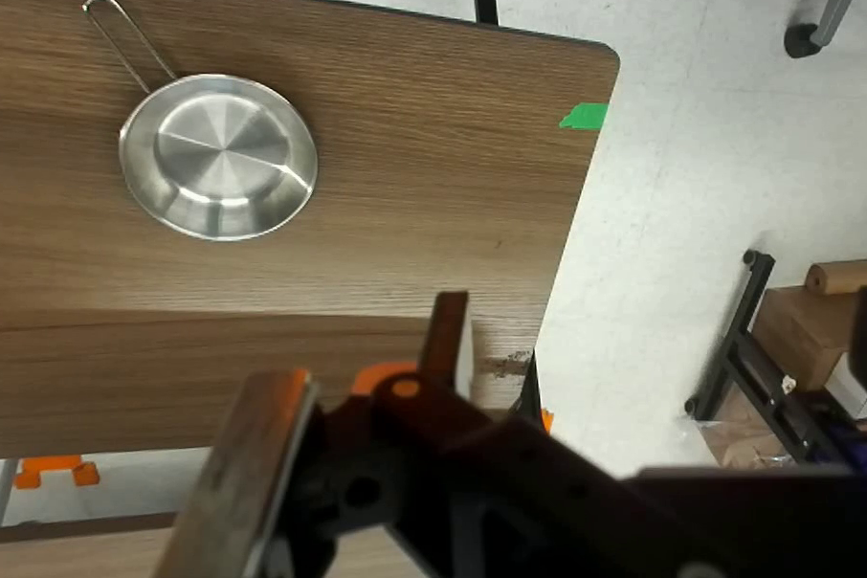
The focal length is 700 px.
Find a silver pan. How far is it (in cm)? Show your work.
Pixel: (218, 158)
Edges: (137, 202), (212, 73)
Span in pixels = √((212 - 137)² + (202 - 73)²) = 149 px
Real span ≈ 11.5 cm
Distance = focal length · real span / span in pixels = 700 · 11.5 / 149 = 54.0 cm
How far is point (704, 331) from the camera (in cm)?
173.8
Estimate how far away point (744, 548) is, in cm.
8.1
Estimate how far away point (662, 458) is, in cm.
195.2
